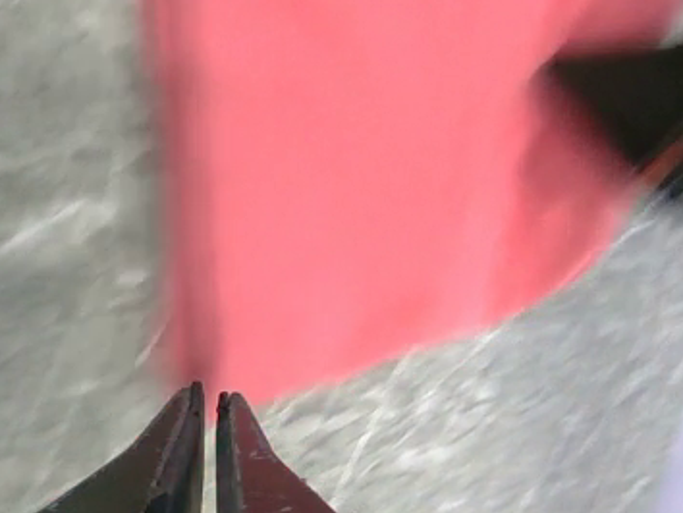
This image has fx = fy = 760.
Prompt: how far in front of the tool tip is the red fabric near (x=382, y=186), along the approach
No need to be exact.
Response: 17 centimetres

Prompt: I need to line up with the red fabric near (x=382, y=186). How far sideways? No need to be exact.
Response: Right by 7 centimetres

